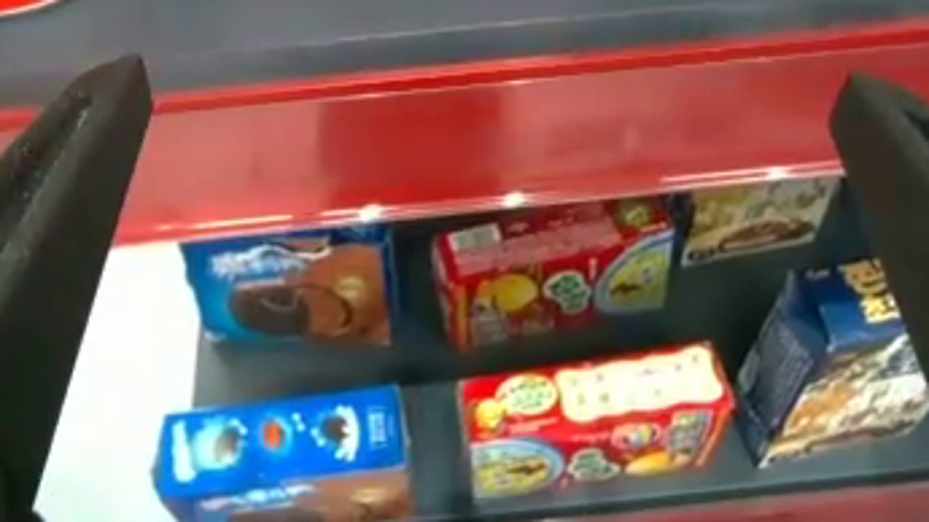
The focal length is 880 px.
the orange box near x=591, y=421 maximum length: 143 millimetres
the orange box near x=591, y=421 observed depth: 465 millimetres
